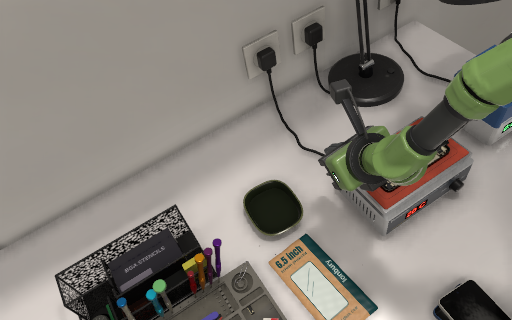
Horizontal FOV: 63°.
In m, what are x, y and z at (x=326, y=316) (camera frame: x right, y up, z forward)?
(0.110, -0.245, 0.648)

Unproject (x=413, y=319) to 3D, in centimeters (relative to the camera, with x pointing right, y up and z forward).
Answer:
(24.1, -24.4, 63.2)

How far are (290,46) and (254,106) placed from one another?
15.8cm

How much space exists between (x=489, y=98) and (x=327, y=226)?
427mm

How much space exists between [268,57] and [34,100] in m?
0.43

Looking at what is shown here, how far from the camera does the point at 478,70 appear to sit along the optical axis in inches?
14.39

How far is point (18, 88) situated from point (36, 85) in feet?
0.08

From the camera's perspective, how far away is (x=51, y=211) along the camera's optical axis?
83.5cm

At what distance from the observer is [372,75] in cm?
93.5

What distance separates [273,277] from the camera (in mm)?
705

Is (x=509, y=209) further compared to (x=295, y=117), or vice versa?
(x=295, y=117)

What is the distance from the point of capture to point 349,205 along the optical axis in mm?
768

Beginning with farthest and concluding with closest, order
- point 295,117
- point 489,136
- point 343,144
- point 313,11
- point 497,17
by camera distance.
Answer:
point 497,17
point 295,117
point 313,11
point 489,136
point 343,144

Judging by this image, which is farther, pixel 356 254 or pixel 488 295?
pixel 356 254

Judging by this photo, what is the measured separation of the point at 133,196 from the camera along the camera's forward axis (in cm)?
85.3

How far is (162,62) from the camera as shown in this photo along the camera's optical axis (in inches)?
29.60

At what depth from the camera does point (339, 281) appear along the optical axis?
2.227 feet

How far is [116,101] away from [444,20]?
36.25 inches

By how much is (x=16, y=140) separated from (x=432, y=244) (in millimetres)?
723

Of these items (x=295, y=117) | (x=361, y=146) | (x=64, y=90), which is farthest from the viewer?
(x=295, y=117)

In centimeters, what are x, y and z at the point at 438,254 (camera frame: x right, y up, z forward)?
(30.3, -15.7, 68.8)

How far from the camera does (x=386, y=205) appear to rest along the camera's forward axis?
2.200ft
